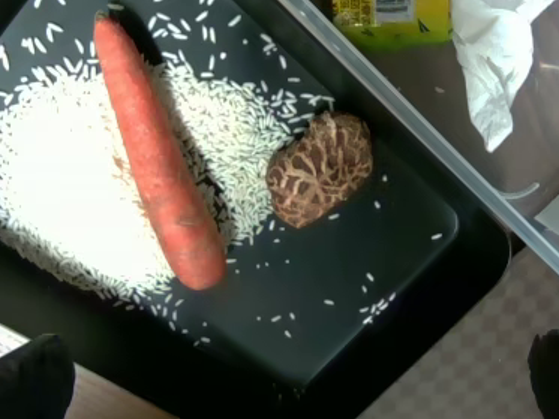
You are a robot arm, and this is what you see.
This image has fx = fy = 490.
What's the camera depth reading for the carrot, in centimeters? Just the number.
=> 22.9
Need to know how long the carrot is before moving on. (Unit: centimeters) Just the number.
=> 13.2
check: width of the carrot < 1 cm? Write 1 for yes and 0 for no.
=> 0
